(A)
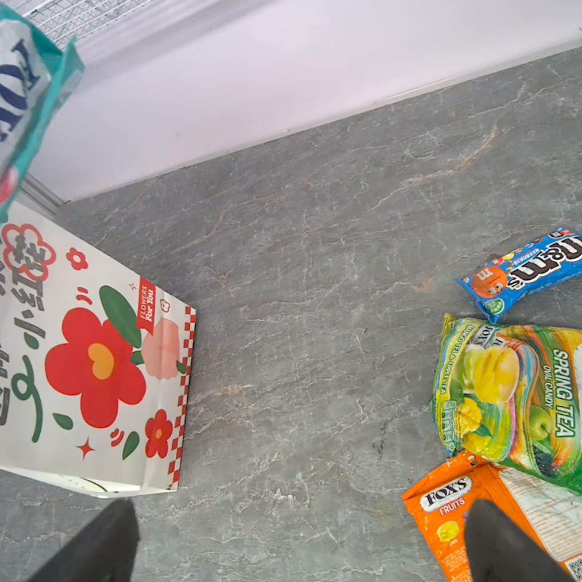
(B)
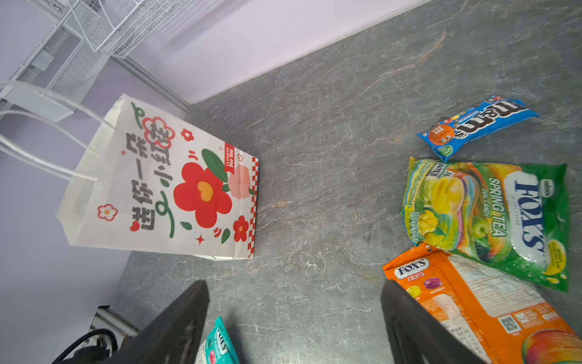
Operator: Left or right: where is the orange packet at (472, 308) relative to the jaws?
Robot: Right.
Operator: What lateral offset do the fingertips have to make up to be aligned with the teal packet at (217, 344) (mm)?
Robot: 129 millimetres to the left.
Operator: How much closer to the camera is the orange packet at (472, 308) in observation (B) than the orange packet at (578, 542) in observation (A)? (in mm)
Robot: 41 millimetres.
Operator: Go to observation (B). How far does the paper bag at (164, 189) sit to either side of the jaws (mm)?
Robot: 178 millimetres to the left.
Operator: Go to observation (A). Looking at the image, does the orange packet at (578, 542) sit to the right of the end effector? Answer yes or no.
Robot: Yes.
